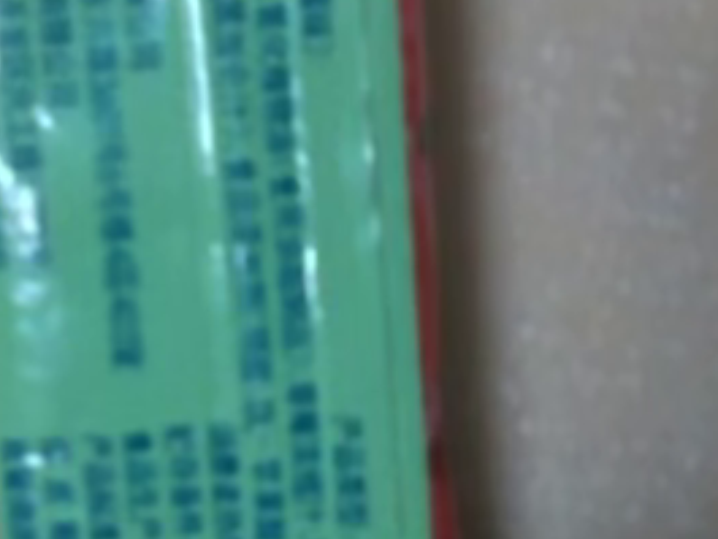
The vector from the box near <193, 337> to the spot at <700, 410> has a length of 4.1 centimeters.
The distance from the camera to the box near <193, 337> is 10.5 centimeters.
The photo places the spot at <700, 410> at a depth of 12.5 centimeters.
